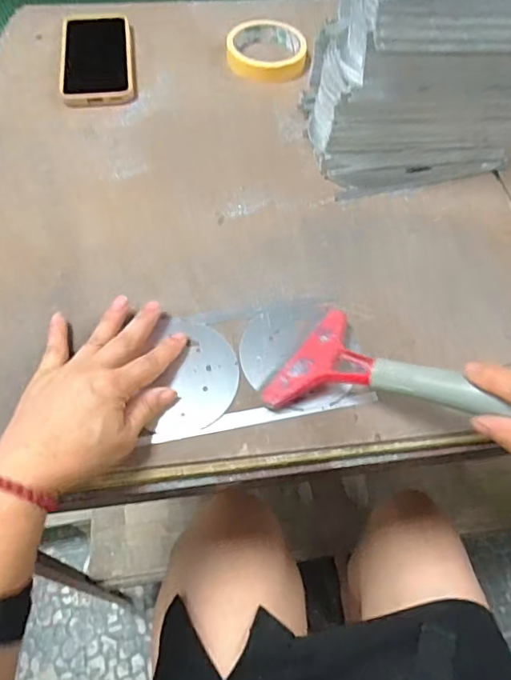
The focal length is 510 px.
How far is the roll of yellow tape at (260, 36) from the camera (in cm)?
59.4
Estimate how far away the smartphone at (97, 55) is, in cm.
59.1
